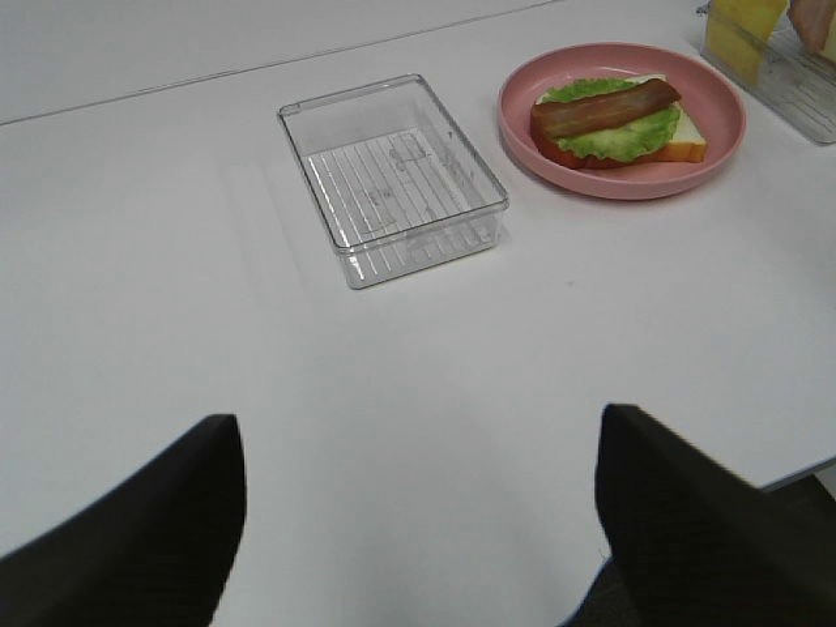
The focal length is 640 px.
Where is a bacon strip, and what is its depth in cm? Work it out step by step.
Position in the image: (591, 114)
Edge pixels: (532, 125), (678, 93)
Apparent size = sqrt((678 - 532)^2 + (125 - 93)^2) = 149 px
Real size: about 12.8 cm
Distance = focal length * real size / apparent size = 640 * 12.8 / 149 = 55.0 cm
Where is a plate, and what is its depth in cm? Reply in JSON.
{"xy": [712, 103], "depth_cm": 57.9}
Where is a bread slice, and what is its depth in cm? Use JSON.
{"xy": [686, 146], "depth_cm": 53.8}
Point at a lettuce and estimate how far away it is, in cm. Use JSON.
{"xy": [643, 136], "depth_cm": 54.0}
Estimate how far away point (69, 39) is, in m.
0.74
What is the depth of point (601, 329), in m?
0.44
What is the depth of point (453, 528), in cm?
35.7
